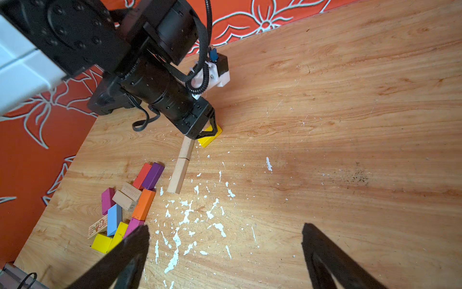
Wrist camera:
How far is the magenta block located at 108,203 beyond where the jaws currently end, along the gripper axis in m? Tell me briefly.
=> It's 0.238 m.
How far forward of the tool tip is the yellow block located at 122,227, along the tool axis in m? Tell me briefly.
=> The yellow block located at 122,227: 0.180 m.
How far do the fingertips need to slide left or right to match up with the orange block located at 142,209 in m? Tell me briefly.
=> 0.192 m left.
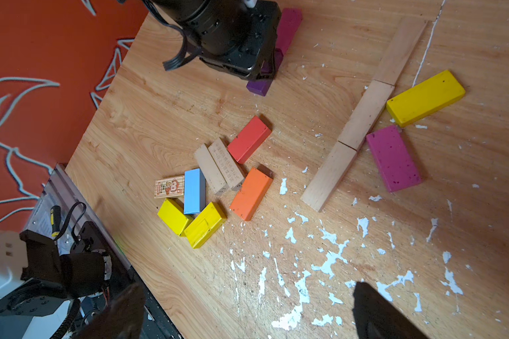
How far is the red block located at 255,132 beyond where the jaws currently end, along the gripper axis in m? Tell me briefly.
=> It's 0.229 m.
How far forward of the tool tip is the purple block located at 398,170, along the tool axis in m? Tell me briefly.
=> The purple block located at 398,170: 0.138 m.
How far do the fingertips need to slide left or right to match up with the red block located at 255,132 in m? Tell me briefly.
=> 0.005 m right.
